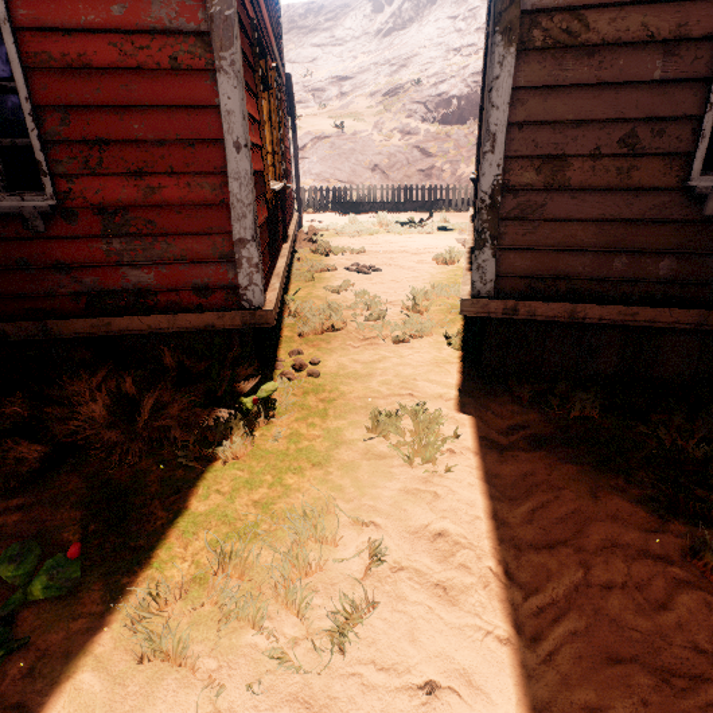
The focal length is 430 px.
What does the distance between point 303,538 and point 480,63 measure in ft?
107

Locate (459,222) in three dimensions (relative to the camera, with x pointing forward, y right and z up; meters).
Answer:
(13.87, 3.41, 4.44)

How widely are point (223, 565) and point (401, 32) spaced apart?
5015 centimetres

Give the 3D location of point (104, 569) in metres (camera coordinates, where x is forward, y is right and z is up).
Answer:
(2.10, -1.17, -0.98)

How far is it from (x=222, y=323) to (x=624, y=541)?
2.97 metres

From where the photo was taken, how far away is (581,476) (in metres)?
2.56

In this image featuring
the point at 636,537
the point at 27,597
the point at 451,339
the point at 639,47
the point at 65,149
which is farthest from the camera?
the point at 451,339

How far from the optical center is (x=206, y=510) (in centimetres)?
242

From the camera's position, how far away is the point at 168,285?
3.37 metres

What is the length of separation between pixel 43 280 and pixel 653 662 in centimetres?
420

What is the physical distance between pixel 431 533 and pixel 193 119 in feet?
9.98

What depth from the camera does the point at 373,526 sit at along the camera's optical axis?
2.30 m

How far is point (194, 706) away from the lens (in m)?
1.58

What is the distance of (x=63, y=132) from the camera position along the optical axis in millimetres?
2891

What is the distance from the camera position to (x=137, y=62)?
2764mm

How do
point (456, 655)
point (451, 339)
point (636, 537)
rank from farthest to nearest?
1. point (451, 339)
2. point (636, 537)
3. point (456, 655)

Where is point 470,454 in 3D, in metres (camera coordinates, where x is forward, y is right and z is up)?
(2.84, 0.75, -0.63)

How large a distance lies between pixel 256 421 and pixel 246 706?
1658 mm

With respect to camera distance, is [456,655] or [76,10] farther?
[76,10]

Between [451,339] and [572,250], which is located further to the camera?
[451,339]

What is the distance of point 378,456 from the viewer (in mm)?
2824

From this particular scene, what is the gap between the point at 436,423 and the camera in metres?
3.06

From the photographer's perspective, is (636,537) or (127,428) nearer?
(636,537)
